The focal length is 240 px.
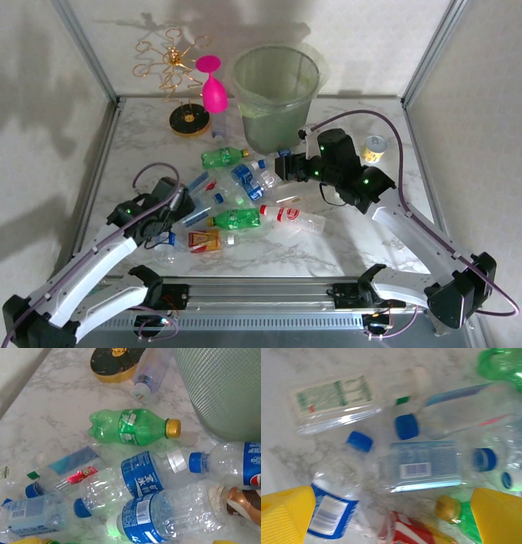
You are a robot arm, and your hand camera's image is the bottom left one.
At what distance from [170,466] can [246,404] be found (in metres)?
0.127

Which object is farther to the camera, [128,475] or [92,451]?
[92,451]

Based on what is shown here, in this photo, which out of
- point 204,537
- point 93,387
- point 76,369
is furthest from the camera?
point 76,369

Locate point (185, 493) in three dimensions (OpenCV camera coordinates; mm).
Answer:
(67, 59, 295)

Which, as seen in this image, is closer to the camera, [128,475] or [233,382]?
[233,382]

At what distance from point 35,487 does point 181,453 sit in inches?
10.46

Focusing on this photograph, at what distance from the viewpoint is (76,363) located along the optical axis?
0.640m

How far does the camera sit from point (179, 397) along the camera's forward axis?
0.456m

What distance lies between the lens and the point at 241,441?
1.110 feet

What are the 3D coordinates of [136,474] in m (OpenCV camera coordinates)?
(0.008, 0.040, 0.337)

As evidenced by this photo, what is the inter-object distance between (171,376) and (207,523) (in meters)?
0.321

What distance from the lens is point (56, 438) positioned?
0.528 metres

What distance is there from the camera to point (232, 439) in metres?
0.347

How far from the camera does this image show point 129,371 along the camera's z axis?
523mm

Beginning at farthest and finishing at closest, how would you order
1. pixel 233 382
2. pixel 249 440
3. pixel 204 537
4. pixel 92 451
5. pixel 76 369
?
pixel 76 369 > pixel 92 451 > pixel 249 440 > pixel 204 537 > pixel 233 382

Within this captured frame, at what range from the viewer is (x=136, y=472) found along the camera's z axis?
338 millimetres

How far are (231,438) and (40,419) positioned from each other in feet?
1.430

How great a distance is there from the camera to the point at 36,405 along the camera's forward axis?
2.029ft

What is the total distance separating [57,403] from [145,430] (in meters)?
0.295

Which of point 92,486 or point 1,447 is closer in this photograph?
point 92,486

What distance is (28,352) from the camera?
0.749 m

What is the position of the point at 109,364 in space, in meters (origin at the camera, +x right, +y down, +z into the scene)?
(-0.048, -0.183, 0.552)

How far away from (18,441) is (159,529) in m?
0.434
